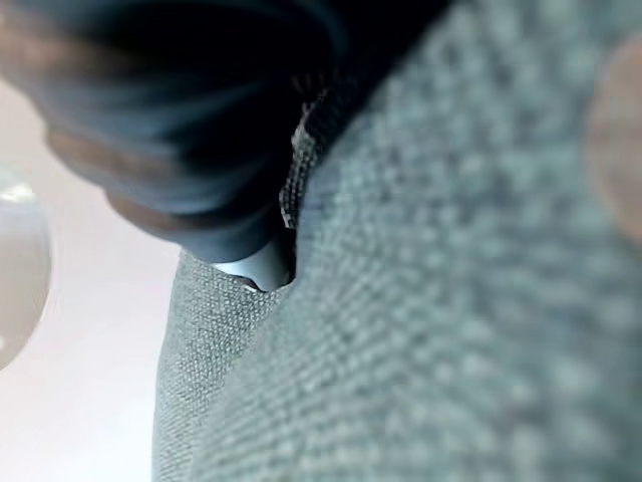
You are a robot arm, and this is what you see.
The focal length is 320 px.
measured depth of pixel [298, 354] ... 8.2 centimeters
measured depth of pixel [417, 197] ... 6.2 centimeters
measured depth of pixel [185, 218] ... 7.5 centimeters
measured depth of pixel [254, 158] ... 6.5 centimeters
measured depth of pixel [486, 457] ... 4.4 centimeters
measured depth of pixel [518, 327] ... 4.7 centimeters
